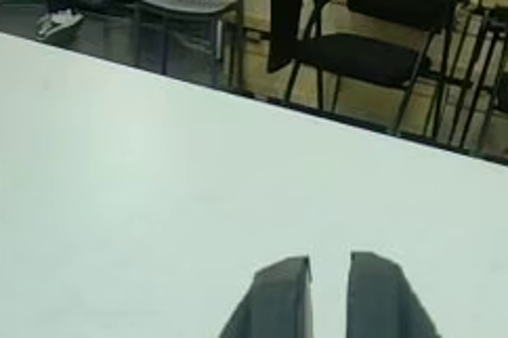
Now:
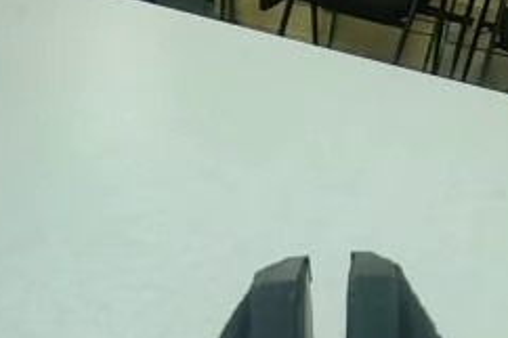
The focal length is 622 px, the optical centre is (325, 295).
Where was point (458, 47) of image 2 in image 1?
[458, 108]
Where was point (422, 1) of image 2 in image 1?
[424, 65]
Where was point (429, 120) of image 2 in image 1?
[434, 191]
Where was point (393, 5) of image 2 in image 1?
[395, 69]
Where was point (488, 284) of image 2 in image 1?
out of view
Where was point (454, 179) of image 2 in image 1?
[459, 249]
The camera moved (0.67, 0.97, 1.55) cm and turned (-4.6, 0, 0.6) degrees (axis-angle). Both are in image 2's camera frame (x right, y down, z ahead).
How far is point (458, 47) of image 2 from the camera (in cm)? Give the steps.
Same point in image 1: (458, 108)
Lens distortion: small
Without the rotation = (458, 108) rotated by (4.6, 0, -0.6) degrees = (459, 51)
Disparity in y = 51 - 47 = 4 px, too small to triangulate
Depth by eye ≈ 255.2 cm
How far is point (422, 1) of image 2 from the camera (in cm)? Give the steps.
Same point in image 1: (424, 65)
Lens distortion: small
Without the rotation = (424, 65) rotated by (4.6, 0, -0.6) degrees = (425, 5)
Disparity in y = 5 - 1 = 4 px, too small to triangulate
Depth by eye ≈ 247.9 cm
